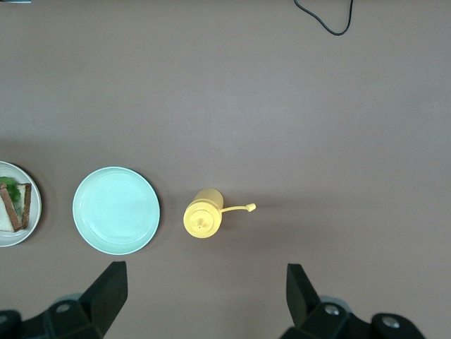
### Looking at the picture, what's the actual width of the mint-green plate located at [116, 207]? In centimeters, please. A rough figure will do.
20 cm.

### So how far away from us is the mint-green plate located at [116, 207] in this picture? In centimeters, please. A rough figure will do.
62 cm.

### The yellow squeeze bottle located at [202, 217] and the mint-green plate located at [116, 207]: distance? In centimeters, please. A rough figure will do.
28 cm.

